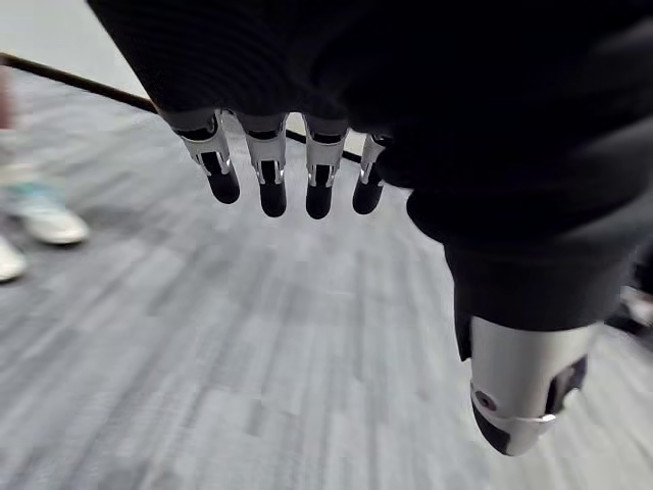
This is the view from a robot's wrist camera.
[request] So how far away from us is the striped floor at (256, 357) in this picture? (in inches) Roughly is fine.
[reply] About 26 inches.
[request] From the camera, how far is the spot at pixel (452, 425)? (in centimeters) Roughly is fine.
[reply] About 68 centimeters.
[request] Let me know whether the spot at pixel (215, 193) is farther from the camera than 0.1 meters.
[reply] Yes.
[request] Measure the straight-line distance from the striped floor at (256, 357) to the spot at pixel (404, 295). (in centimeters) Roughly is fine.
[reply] About 50 centimeters.
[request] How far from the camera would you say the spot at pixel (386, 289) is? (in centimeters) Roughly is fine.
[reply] About 97 centimeters.
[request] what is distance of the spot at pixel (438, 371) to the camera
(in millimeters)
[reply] About 788 millimeters.
